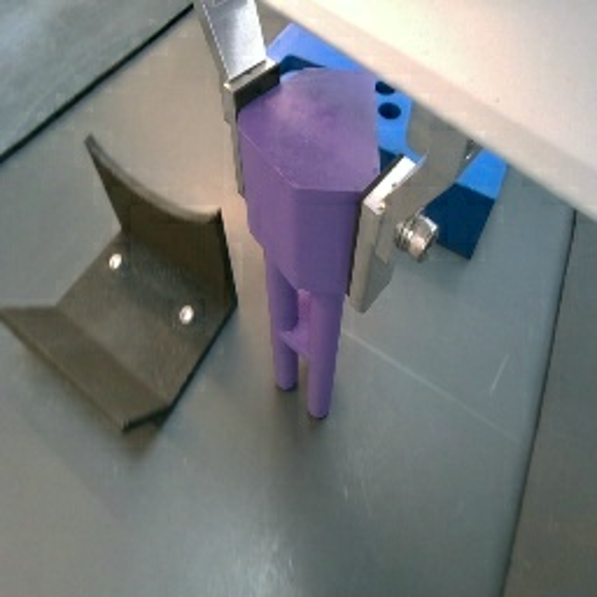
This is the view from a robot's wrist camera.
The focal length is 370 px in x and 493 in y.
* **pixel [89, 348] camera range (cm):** 24.9
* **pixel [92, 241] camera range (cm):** 31.3
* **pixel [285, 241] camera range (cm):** 13.7
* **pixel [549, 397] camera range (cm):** 22.8
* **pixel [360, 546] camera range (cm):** 20.4
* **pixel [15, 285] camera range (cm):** 29.4
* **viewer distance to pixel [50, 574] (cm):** 20.2
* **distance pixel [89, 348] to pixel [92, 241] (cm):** 9.6
